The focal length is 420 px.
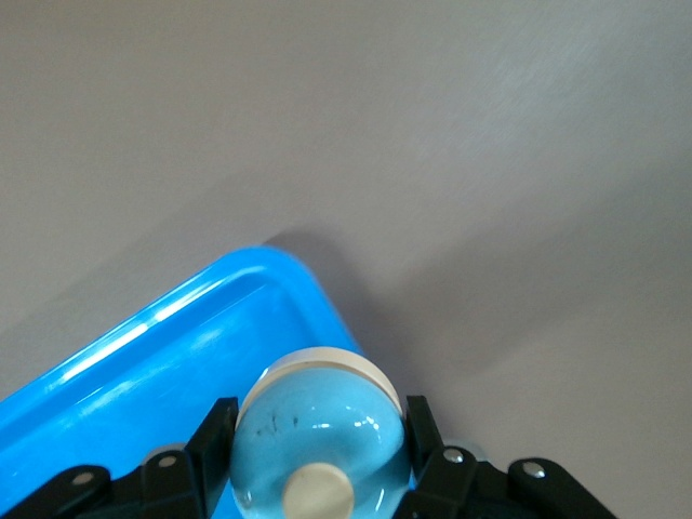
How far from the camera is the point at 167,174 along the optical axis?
256 mm

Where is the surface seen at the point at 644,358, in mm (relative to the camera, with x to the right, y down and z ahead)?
(167, 55, 233)

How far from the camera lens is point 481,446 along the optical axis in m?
0.249

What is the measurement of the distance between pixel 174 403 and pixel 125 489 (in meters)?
0.171

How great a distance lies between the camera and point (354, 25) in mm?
236

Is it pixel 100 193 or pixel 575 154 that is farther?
pixel 100 193

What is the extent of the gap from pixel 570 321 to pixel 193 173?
23.8cm

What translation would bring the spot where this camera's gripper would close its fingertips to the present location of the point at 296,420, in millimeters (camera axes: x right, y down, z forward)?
(-4, -13, -42)

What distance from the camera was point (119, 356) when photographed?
23.9 centimetres

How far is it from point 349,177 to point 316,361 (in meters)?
0.130

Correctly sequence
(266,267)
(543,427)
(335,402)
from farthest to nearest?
(543,427), (266,267), (335,402)

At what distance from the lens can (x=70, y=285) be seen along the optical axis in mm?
270

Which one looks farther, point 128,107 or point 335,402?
point 128,107

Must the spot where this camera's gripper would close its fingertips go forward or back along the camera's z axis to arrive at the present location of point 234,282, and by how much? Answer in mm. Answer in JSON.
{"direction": "forward", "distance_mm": 64}

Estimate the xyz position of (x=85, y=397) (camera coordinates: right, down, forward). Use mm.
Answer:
(-170, 88, 269)

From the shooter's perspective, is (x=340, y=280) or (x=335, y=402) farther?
(x=340, y=280)

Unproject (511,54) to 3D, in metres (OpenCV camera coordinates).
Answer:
(0.089, -0.113, 0.227)

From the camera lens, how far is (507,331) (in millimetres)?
241

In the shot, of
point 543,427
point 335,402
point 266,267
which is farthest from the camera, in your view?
point 543,427

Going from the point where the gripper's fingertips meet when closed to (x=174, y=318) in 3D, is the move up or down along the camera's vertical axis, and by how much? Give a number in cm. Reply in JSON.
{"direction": "up", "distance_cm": 2.8}

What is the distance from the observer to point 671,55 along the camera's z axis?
21.8cm

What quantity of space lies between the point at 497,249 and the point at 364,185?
84 millimetres

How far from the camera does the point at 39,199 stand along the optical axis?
26.7 centimetres

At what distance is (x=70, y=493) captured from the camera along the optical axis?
9.7 cm

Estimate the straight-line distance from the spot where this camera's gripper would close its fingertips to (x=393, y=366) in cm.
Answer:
9.5

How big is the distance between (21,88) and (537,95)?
0.313m

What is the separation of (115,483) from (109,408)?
0.191 meters
